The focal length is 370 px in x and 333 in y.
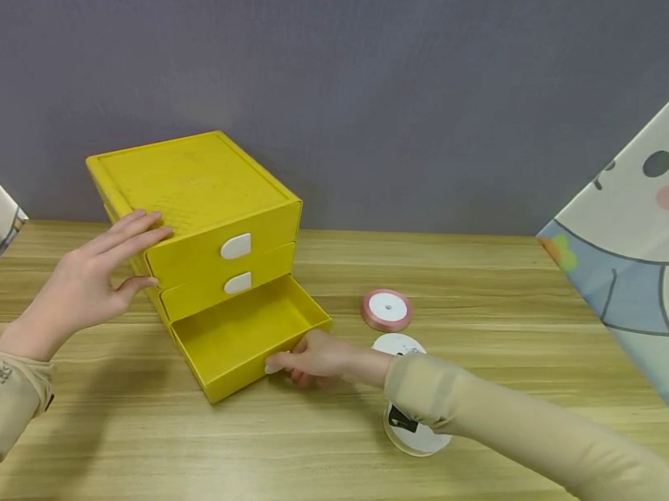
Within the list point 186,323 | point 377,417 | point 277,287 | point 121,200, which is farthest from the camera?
point 277,287

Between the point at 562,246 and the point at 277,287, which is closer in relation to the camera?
the point at 277,287

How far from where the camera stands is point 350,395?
47.6cm

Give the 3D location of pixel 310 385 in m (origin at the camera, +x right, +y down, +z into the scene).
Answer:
(-0.032, 0.196, 0.475)

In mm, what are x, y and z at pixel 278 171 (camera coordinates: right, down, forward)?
(-90, -138, 583)

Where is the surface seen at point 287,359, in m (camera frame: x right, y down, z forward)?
(-0.056, 0.143, 0.428)

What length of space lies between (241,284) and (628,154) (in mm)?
648

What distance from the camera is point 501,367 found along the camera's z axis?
1.832 feet

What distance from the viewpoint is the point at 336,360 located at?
1.278 feet

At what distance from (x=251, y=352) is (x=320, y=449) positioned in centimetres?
16.3

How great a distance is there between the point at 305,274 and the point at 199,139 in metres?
0.278

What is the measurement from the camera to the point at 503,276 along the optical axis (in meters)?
0.709

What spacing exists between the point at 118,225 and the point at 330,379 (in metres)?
0.325

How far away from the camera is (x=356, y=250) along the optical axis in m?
0.688

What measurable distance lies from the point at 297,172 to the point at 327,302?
23.4 cm

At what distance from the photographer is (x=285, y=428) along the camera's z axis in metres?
0.438

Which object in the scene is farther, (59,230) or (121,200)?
(59,230)

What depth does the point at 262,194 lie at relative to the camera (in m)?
0.434

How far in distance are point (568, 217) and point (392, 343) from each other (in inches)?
18.39

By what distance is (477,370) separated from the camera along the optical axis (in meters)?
0.549

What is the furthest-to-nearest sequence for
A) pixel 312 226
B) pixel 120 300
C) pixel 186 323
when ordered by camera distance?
pixel 312 226 → pixel 186 323 → pixel 120 300

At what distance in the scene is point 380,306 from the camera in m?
0.585
